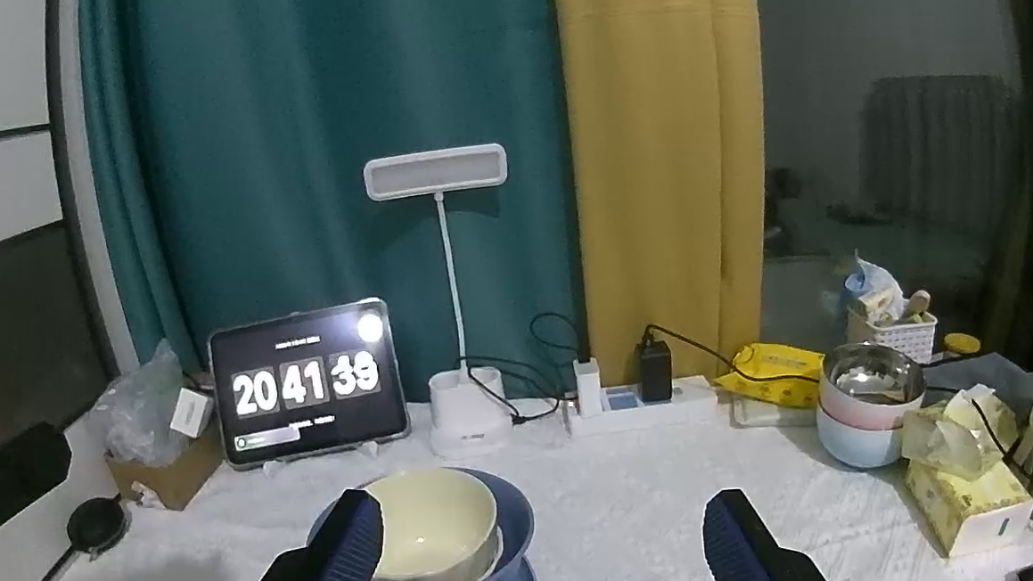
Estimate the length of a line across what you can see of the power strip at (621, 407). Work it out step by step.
Physical size ≈ 19.1 cm
Edges: (565, 415), (716, 395)
Size in pixels = √((716 − 565)² + (415 − 395)²) = 152 px
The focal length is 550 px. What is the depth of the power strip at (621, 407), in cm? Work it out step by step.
Distance from the camera = focal length × physical size ÷ size in pixels = 550 × 19.1 ÷ 152 = 69.1 cm
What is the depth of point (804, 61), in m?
0.834
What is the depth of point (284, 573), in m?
0.082
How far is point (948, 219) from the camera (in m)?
0.995
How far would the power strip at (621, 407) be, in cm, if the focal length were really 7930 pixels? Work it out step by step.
Distance from the camera = focal length × physical size ÷ size in pixels = 7930 × 19.1 ÷ 152 = 996.5 cm
